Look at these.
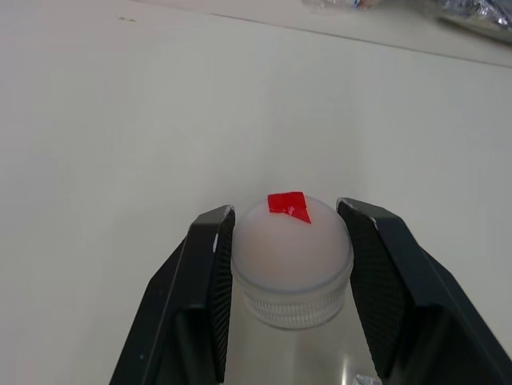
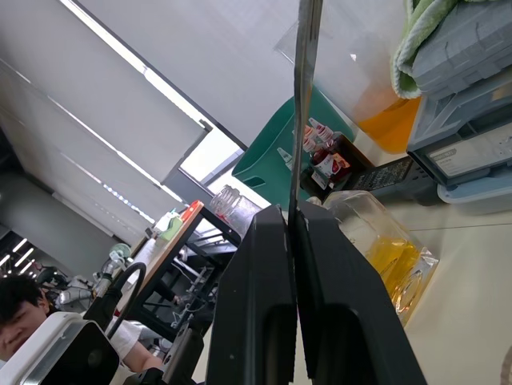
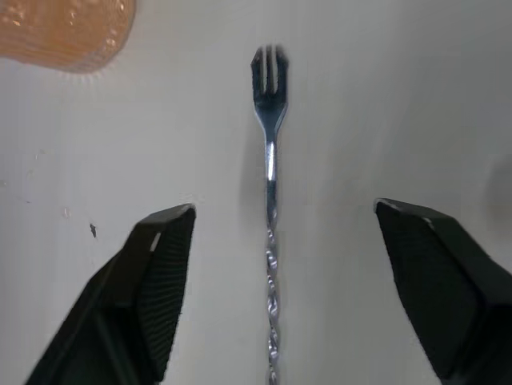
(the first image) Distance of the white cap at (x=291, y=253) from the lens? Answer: About 81 mm from the camera.
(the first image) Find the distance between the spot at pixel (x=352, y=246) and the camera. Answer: I'd estimate 86 mm.
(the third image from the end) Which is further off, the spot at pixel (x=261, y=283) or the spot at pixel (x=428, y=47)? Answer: That would be the spot at pixel (x=428, y=47).
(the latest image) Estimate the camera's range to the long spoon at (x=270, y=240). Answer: Its depth is about 136 mm.
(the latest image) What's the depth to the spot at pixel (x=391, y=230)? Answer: Its depth is about 95 mm.
